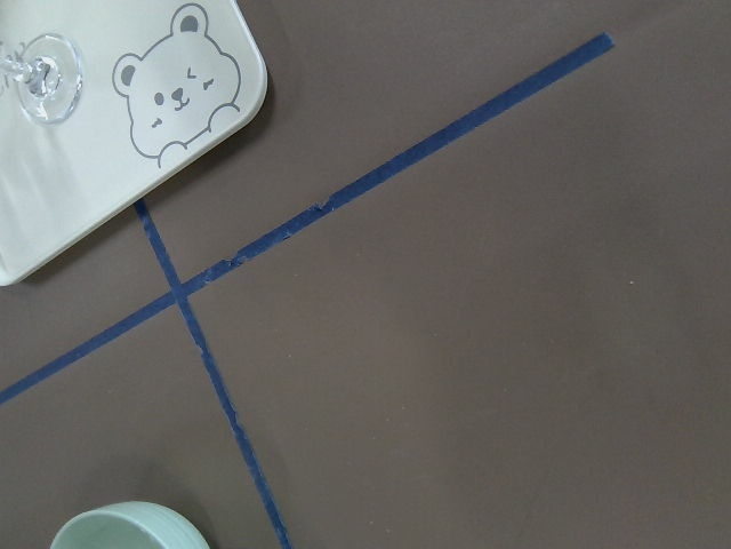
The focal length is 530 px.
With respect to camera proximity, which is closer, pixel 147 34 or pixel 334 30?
pixel 334 30

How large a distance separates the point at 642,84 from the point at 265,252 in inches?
9.81

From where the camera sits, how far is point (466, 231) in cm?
31.9

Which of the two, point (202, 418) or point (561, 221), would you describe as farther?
point (202, 418)

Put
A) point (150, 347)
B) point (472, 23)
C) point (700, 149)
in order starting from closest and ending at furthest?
point (700, 149) → point (472, 23) → point (150, 347)

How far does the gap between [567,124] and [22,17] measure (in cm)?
43.2

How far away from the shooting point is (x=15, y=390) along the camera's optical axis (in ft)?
1.494

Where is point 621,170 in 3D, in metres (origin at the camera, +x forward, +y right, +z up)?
(0.289, 0.140, 0.056)

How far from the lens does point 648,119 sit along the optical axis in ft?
0.930

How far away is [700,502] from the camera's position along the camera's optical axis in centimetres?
28.5

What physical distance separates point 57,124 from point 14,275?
13.1 cm

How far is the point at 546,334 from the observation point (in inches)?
12.10

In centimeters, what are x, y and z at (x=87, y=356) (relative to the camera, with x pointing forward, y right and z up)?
(42.6, -22.6, -6.7)

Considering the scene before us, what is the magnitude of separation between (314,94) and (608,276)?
0.699ft

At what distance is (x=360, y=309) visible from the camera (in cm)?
34.5

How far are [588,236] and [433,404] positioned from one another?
13.7cm

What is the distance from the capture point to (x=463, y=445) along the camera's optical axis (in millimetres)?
327

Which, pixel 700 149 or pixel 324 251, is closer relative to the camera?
pixel 700 149

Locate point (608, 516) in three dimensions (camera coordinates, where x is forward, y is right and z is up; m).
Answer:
(0.301, 0.138, -0.139)

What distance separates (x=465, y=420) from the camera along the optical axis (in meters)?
0.326

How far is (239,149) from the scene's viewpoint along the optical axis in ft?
1.208

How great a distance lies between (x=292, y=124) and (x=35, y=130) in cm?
23.3

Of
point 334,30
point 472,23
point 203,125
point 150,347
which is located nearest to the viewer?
point 472,23
